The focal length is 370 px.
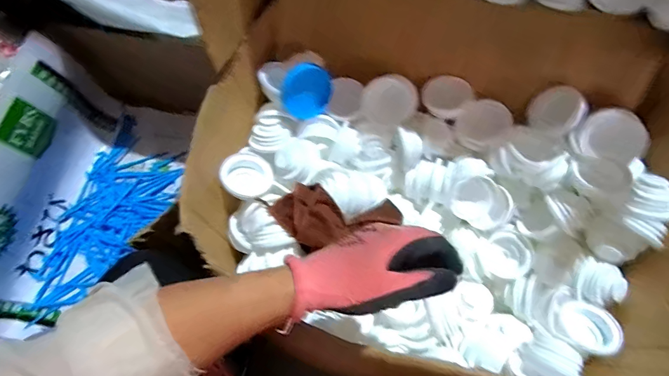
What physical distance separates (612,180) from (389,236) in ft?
1.34

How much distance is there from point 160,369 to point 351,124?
1.394 feet

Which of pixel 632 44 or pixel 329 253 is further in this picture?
pixel 632 44

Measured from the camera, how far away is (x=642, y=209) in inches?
18.98

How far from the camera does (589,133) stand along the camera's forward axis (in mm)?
532

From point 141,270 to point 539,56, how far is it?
637mm

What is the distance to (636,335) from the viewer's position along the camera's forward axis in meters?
0.46

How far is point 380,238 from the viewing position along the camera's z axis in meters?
0.30

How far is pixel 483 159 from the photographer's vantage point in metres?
0.58

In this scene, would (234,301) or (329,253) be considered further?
(329,253)

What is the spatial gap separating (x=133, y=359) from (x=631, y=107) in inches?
26.92

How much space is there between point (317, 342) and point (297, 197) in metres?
0.20

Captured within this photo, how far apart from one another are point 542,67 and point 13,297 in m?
1.06

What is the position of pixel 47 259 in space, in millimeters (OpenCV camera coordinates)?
(-591, 147, 762)

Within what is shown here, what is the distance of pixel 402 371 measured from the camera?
37.7 cm

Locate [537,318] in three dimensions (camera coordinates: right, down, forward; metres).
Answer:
(0.284, 0.182, 0.515)

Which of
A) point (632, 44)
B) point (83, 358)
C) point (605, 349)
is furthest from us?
point (632, 44)

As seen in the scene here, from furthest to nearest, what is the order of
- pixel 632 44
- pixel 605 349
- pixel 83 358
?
1. pixel 632 44
2. pixel 605 349
3. pixel 83 358

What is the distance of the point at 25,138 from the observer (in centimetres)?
69.2

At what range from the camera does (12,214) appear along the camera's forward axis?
668 millimetres

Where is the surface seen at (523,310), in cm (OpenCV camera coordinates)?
(26.7, 17.3, 52.3)

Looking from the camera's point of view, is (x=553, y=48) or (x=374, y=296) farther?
(x=553, y=48)

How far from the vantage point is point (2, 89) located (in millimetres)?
643
